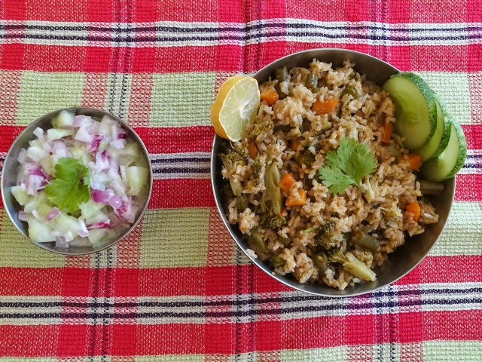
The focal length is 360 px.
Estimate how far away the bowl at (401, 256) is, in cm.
30.6
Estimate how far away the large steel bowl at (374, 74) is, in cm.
30.6
